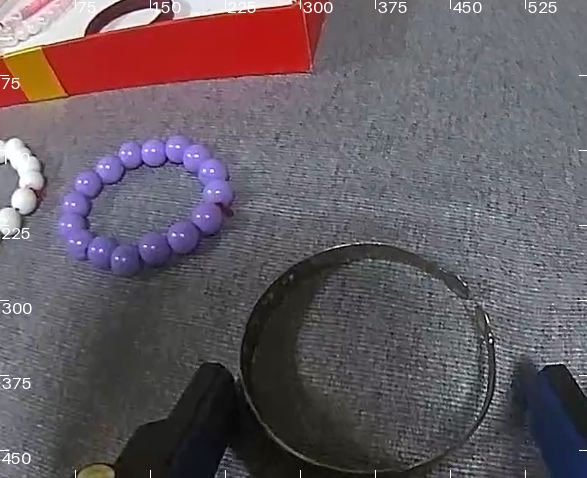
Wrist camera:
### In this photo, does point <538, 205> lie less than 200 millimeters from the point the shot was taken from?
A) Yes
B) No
A

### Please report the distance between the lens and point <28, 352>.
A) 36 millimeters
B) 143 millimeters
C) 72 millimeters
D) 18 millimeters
B

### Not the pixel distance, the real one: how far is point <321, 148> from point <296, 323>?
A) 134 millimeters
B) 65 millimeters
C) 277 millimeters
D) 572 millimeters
B

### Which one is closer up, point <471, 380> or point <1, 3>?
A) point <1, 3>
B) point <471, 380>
B

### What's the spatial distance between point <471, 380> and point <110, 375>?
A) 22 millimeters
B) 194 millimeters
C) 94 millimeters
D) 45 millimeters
C

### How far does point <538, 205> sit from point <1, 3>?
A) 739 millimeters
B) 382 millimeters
B

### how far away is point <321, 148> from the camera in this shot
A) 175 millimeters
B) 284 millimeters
A

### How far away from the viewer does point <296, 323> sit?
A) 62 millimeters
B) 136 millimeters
B

